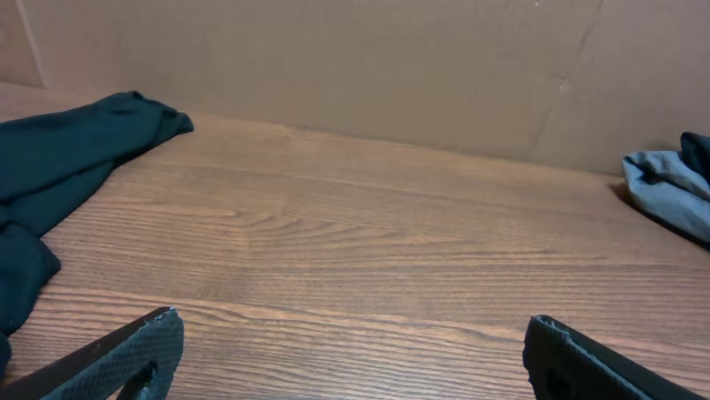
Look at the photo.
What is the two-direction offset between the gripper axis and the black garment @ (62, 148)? Left by 31.3 centimeters, then down by 4.5 centimeters
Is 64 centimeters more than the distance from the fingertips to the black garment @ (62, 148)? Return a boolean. True
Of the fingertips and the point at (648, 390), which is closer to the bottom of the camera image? The point at (648, 390)
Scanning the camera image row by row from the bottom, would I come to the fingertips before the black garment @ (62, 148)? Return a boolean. True
